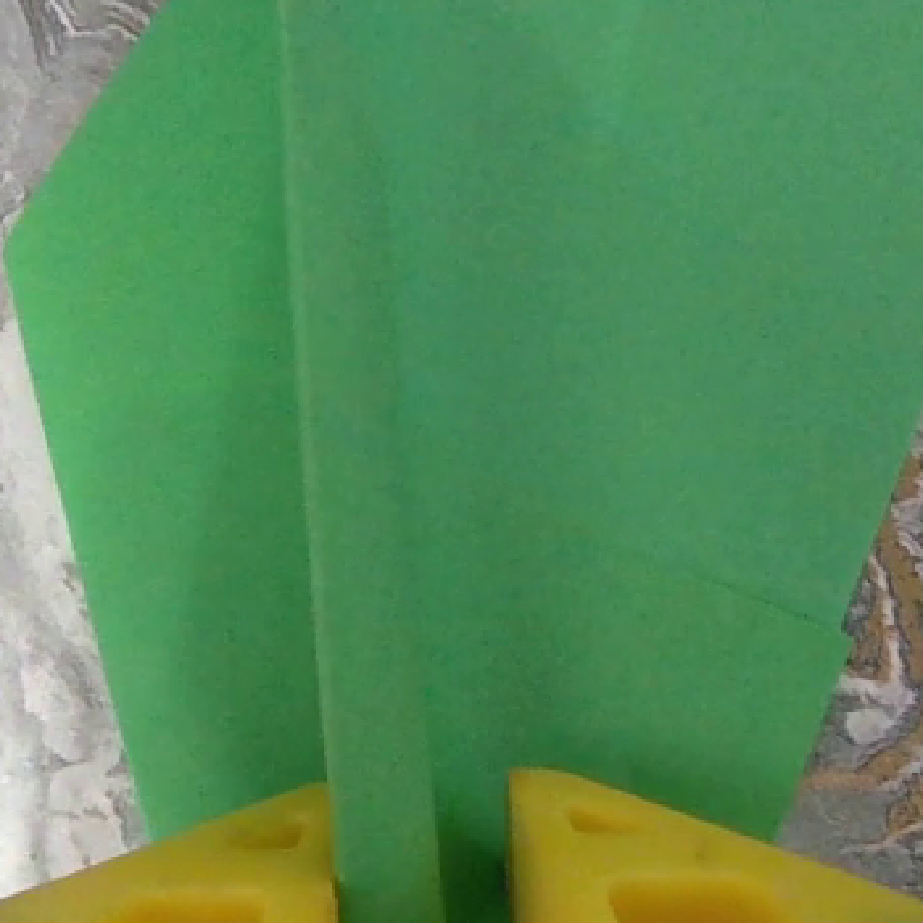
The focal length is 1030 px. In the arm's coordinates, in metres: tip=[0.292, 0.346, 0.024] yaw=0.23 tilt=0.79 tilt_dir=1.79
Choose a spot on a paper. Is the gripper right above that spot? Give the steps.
Paper: pixel (636, 199)
Going straight down, the gripper lands at: (439, 826)
Error right in the image ≈ 0.023 m
Error up in the image ≈ 0.063 m
Image right, in the arm's axes = (cos(yaw), sin(yaw)) = (cos(0.23), sin(0.23)) = (0.974, 0.228)
Image up, in the arm's axes = (-sin(yaw), cos(yaw)) = (-0.228, 0.974)
Move = error right × image right + error up × image up = 0.023 × (0.974, 0.228) + 0.063 × (-0.228, 0.974) = (0.008, 0.067) m
Target = tip + move = (0.292, 0.346) + (0.008, 0.067) = (0.300, 0.413) m
Distance to move = √(0.008² + 0.067²) = 0.067 m
Lined up (within 0.02 m)? 0.067 ≥ 0.02, so no
